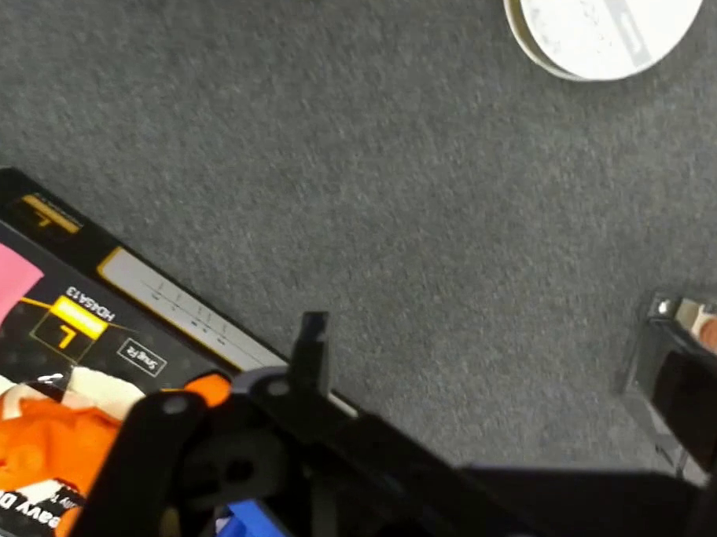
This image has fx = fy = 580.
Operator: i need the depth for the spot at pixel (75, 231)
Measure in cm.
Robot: 27.5 cm
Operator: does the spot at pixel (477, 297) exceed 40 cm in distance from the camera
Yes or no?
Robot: no
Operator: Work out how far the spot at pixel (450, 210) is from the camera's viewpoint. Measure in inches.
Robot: 12.5 in
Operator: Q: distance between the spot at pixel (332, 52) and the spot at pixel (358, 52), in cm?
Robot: 1.3 cm
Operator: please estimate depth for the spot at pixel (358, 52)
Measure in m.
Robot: 0.289 m
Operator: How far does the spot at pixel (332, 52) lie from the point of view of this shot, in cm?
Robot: 28.8 cm
